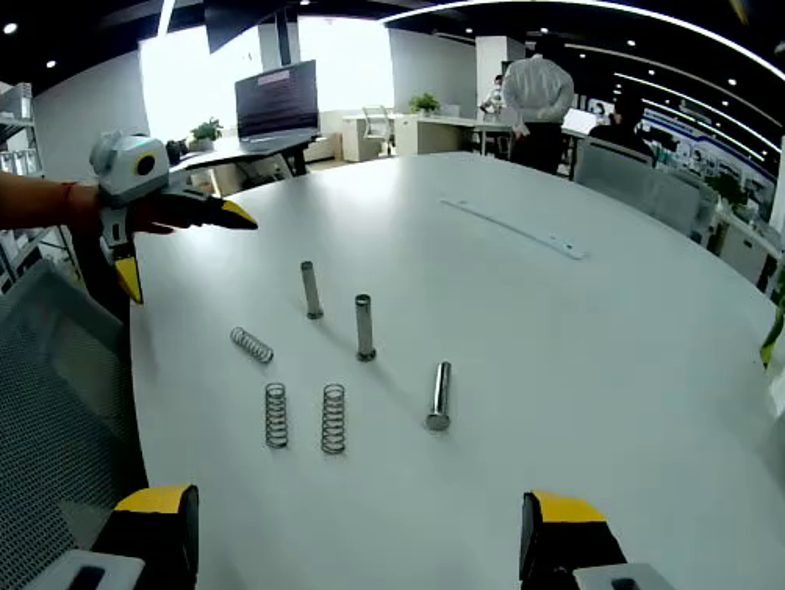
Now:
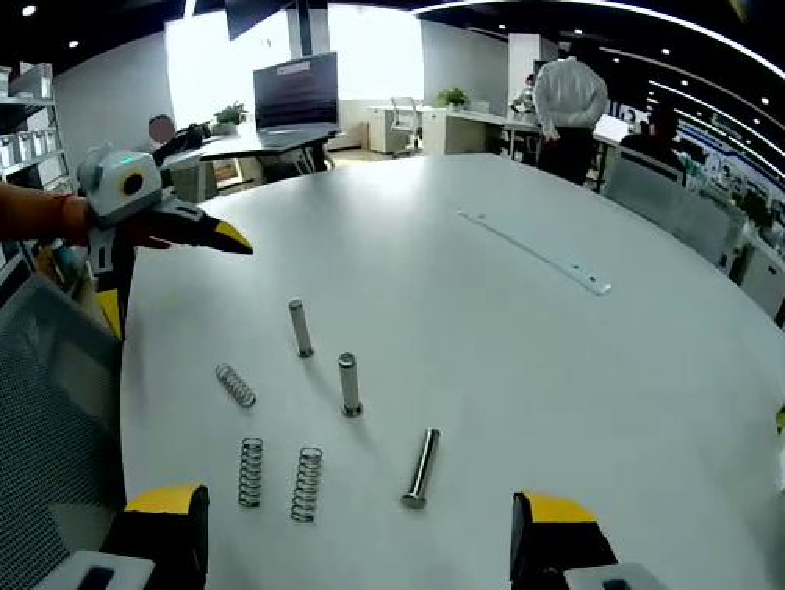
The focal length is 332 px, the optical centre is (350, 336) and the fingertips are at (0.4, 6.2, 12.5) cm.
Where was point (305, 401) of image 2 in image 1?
[320, 352]
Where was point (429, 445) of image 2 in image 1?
[442, 375]
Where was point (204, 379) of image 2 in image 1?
[218, 343]
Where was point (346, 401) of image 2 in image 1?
[360, 347]
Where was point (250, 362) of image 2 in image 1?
[262, 326]
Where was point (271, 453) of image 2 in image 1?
[293, 399]
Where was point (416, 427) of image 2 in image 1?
[428, 364]
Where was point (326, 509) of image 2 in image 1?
[352, 440]
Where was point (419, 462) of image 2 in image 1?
[436, 389]
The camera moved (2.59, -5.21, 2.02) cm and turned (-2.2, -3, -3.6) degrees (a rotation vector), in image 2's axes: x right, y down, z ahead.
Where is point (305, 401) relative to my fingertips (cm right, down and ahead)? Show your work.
In image 1: (320, 352)
Lens distortion: small
Corrected for the turn = (320, 352) rotated by (2.2, 3, 3.6) degrees = (337, 338)
Parallax in y = 338 - 401 = -63 px
Pixels from centre = 338 - 336 = 2 px
Depth = (focal length · move down - pixels from centre · move ahead) / parallax = (332 · (-5.21) - 2 · 2.02) / (-63) = (-1729.72 - 4.04) / (-63) = -1733.76 / (-63) = 27.5 cm
Right of the camera = (x - centre x) · depth / focal length = (305 - 350) · 27.5 / 332 = -3.7 cm
Down from the camera = (y - centre y) · depth / focal length = (401 - 336) · 27.5 / 332 = 5.4 cm
From the fingertips = (right, down, depth) - fingertips = (-3.7, 5.4, 27.5) - (0.4, 6.2, 12.5) = (-4.1, -0.8, 15.0) cm
If I closed now, would that point be between the fingertips? no
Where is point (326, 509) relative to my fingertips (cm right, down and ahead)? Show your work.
In image 1: (352, 440)
Lens distortion: too large to triangulate
Depth by eye ≈ 19.8 cm
Right of the camera ≈ -1.6 cm
Down from the camera ≈ 11.4 cm
From the fingertips = (right, down, depth) - fingertips = (-1.6, 11.4, 19.8) - (0.4, 6.2, 12.5) = (-2.0, 5.2, 7.3) cm
If I closed now, would that point be between the fingertips? no
